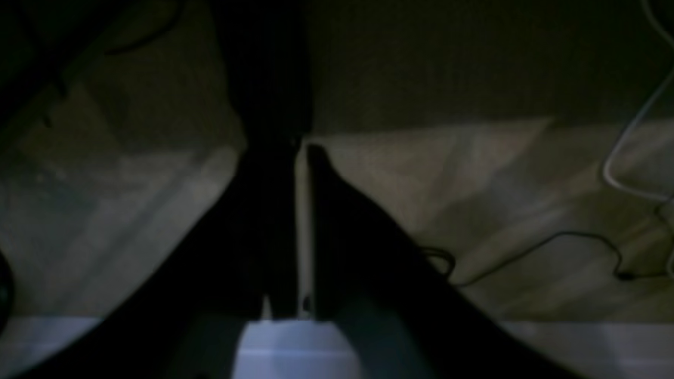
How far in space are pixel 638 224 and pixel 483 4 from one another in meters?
0.59

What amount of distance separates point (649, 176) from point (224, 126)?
75.5 cm

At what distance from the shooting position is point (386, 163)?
2.476 feet

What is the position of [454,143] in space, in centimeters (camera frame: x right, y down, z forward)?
(19.6, -7.6, 72.8)

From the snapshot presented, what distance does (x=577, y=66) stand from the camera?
2.076 feet

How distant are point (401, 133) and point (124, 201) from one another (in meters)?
0.60

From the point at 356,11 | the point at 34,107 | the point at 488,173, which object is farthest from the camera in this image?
the point at 488,173

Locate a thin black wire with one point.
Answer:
(569, 232)

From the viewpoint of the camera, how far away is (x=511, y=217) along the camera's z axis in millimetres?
854

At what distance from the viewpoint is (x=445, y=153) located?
0.74 metres

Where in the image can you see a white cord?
[650,100]

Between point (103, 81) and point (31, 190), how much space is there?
0.38m

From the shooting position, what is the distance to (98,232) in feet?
3.07

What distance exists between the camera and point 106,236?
3.100ft

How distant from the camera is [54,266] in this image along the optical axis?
1036 millimetres

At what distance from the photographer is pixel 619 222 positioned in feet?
2.82

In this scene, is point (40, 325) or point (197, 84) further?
point (40, 325)

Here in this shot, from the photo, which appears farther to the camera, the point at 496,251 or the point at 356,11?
the point at 496,251

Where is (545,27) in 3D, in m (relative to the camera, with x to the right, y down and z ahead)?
(0.277, -0.217, 0.593)
